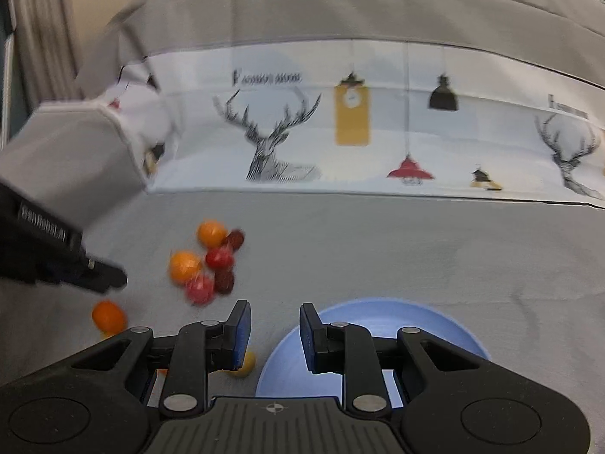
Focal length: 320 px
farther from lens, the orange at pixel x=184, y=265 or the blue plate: orange
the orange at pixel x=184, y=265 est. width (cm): 3.7
